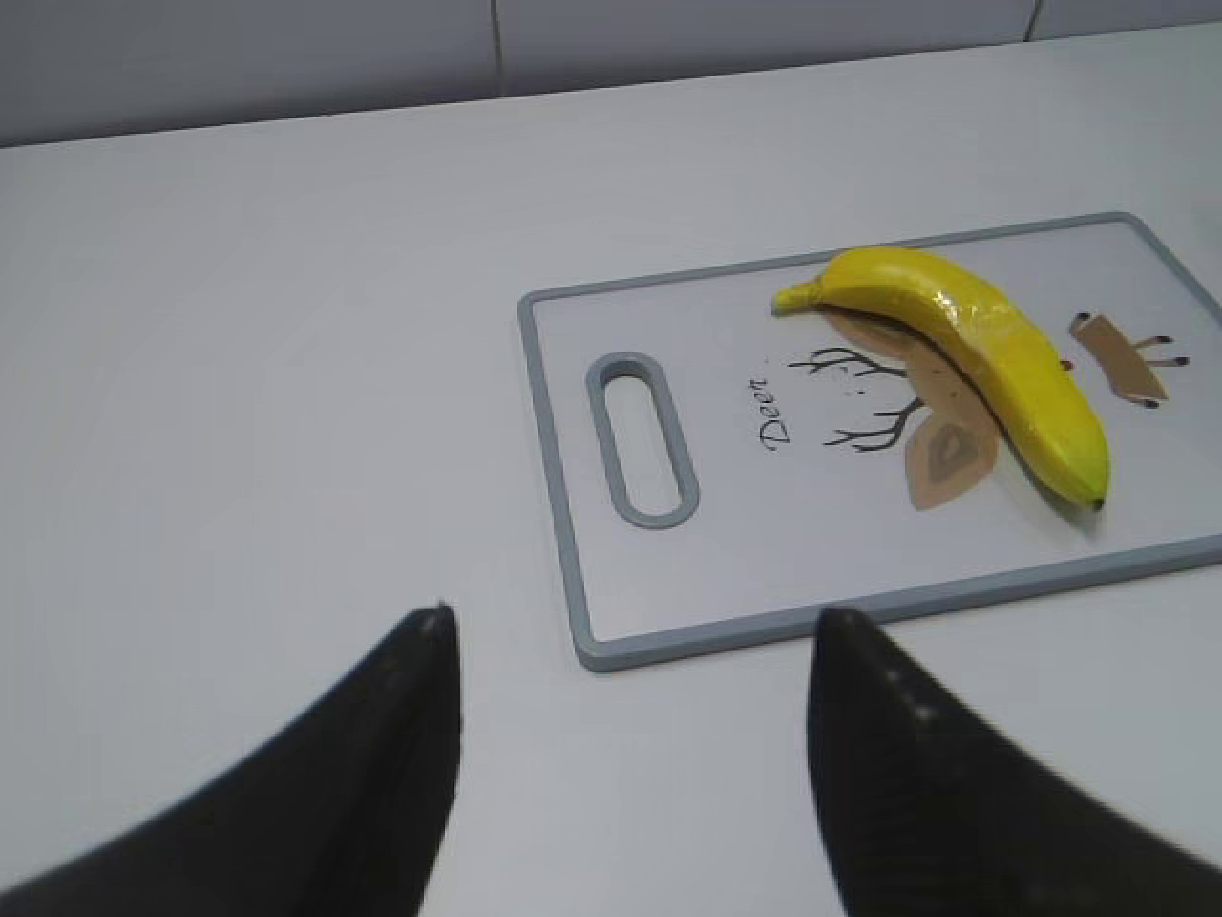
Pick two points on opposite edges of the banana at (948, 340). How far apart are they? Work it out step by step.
Actual size ≈ 16.1 cm
Edge pixels: (827, 264), (1106, 440)
Size in pixels = √((1106 − 827)² + (440 − 264)²) = 330 px
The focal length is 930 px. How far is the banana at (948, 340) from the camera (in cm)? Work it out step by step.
Depth = focal length × actual size ÷ size in pixels = 930 × 16.1 ÷ 330 = 45.4 cm
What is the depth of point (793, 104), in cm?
64.7
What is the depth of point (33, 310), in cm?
53.2
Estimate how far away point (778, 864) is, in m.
0.325
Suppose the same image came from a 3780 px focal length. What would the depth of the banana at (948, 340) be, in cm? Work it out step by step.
Depth = focal length × actual size ÷ size in pixels = 3780 × 16.1 ÷ 330 = 184.4 cm
